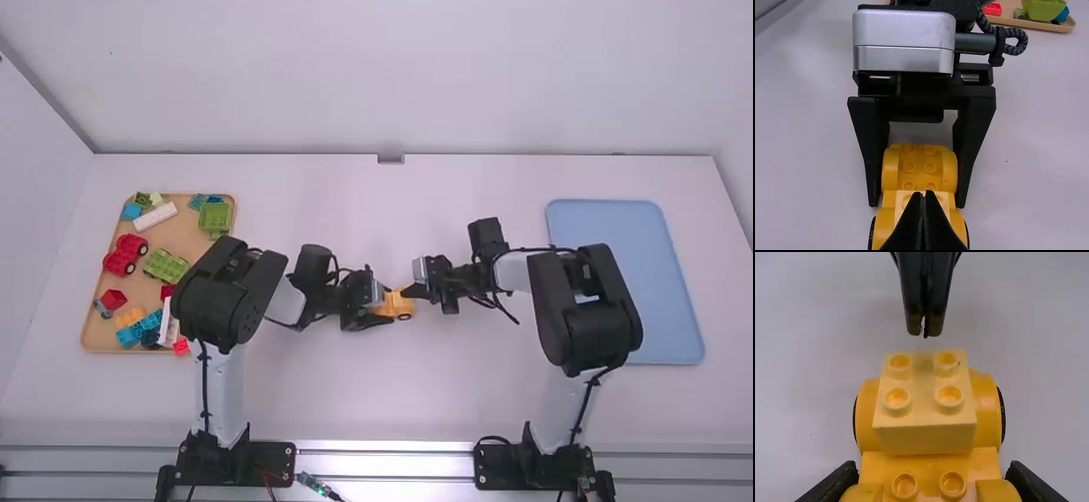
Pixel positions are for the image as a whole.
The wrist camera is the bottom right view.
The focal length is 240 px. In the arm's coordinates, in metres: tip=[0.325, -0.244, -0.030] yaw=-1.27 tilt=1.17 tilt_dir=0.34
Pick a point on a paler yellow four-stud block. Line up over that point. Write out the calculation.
Paler yellow four-stud block: at (925, 440)
Going straight down, the gripper lands at: (930, 475)
Offset right in the picture ≈ 0.002 m
Offset up in the picture ≈ 0.003 m
Picture right, in the arm's axes = (cos(yaw), sin(yaw)) = (cos(-1.27), sin(-1.27)) = (0.296, -0.955)
Picture up, in the arm's axes = (-sin(yaw), cos(yaw)) = (0.955, 0.296)
Move = offset right * picture right + offset up * picture up = 0.002 * (0.296, -0.955) + 0.003 * (0.955, 0.296) = (0.003, -0.001) m
Target = tip + move = (0.325, -0.244) + (0.003, -0.001) = (0.328, -0.245) m
Distance to move = sqrt(0.003^2 + (-0.001)^2) = 0.003 m
Lined up to begin with (within 0.02 m)? 0.003 < 0.02, so yes
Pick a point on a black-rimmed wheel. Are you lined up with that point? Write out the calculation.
Black-rimmed wheel: at (1000, 414)
Going straight down, the gripper lands at: (930, 475)
Offset right in the picture ≈ 0.028 m
Offset up in the picture ≈ 0.014 m
Picture right, in the arm's axes = (cos(yaw), sin(yaw)) = (cos(-1.27), sin(-1.27)) = (0.296, -0.955)
Picture up, in the arm's axes = (-sin(yaw), cos(yaw)) = (0.955, 0.296)
Move = offset right * picture right + offset up * picture up = 0.028 * (0.296, -0.955) + 0.014 * (0.955, 0.296) = (0.022, -0.023) m
Target = tip + move = (0.325, -0.244) + (0.022, -0.023) = (0.347, -0.267) m
Distance to move = sqrt(0.022^2 + (-0.023)^2) = 0.032 m
Lined up (within 0.02 m)? 0.032 >= 0.02, so no
